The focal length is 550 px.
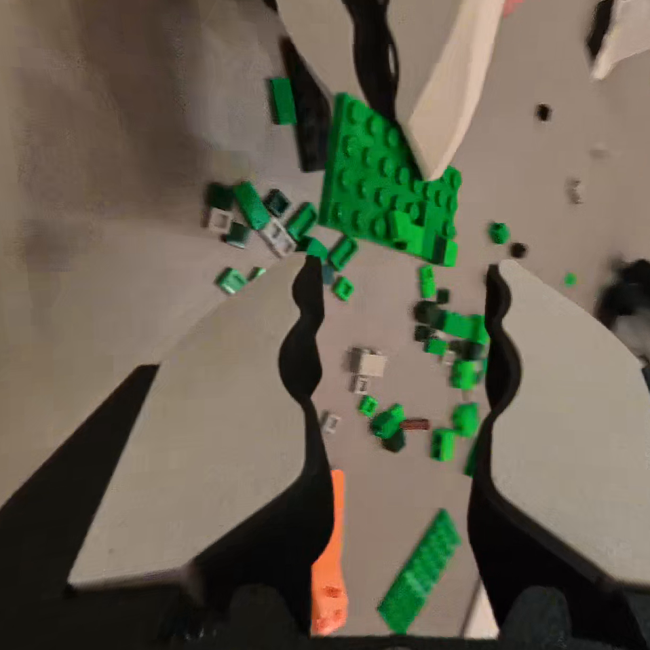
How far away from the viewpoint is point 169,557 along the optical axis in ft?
0.22

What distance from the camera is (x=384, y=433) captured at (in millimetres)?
259

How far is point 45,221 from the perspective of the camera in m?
0.16

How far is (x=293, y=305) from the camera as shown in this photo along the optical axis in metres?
0.11

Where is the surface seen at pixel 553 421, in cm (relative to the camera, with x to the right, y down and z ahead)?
(3.5, 1.4, 7.8)

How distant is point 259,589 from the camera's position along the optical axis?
0.06 m

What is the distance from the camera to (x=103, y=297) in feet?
0.58

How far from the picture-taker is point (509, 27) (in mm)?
289

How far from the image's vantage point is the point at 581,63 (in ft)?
1.14

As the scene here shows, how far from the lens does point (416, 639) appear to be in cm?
5.3
